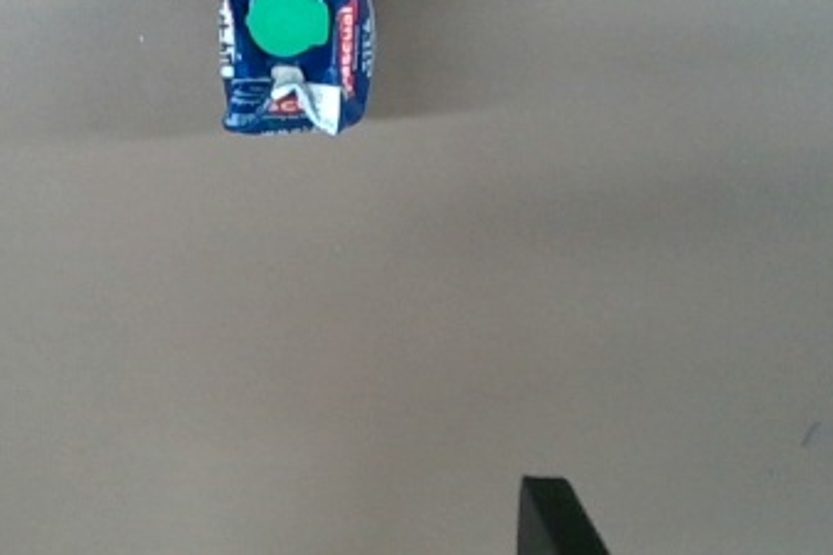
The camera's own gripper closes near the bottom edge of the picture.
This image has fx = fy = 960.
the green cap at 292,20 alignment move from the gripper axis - right by 8 millimeters and up by 105 millimeters
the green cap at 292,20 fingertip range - 267 millimeters
